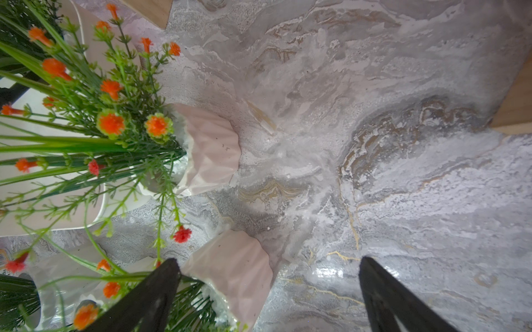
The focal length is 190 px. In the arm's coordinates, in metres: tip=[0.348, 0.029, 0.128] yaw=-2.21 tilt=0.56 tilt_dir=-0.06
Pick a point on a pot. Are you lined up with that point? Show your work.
Pot: pixel (236, 272)
Where the gripper would land: (302, 212)
Error right in the image: about -0.051 m
Error up in the image: about -0.044 m
Image right, in the arm's axes = (cos(yaw), sin(yaw)) = (cos(-2.21), sin(-2.21)) = (-0.597, -0.803)
Image up, in the arm's axes = (-sin(yaw), cos(yaw)) = (0.803, -0.597)
Move = error right * image right + error up * image up = -0.051 * (-0.597, -0.803) + (-0.044) * (0.803, -0.597) = (-0.005, 0.067) m
New position = tip + move = (0.348, 0.029) + (-0.005, 0.067) = (0.343, 0.096) m
Length of the move = sqrt((-0.005)^2 + 0.067^2) = 0.067 m
Lined up (within 0.02 m)? 0.067 >= 0.02, so no
